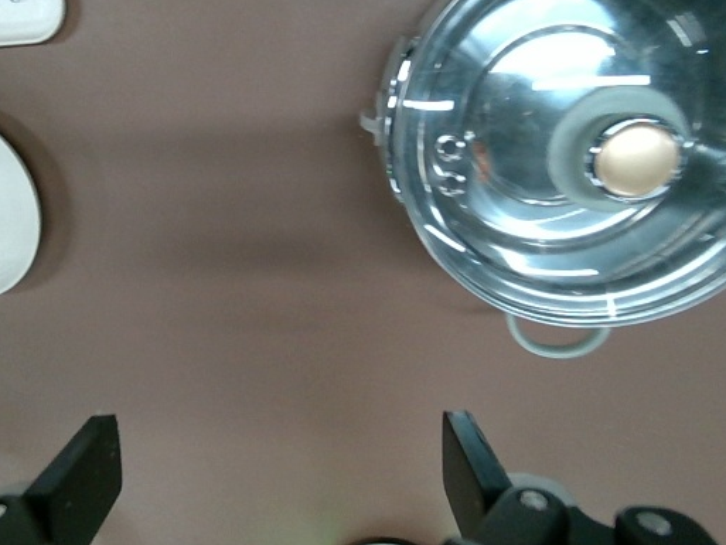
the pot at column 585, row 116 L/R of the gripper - Right.
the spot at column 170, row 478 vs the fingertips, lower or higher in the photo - Lower.
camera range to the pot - 11.3 in.
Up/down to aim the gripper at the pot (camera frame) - Up.
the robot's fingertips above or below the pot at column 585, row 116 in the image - Below.
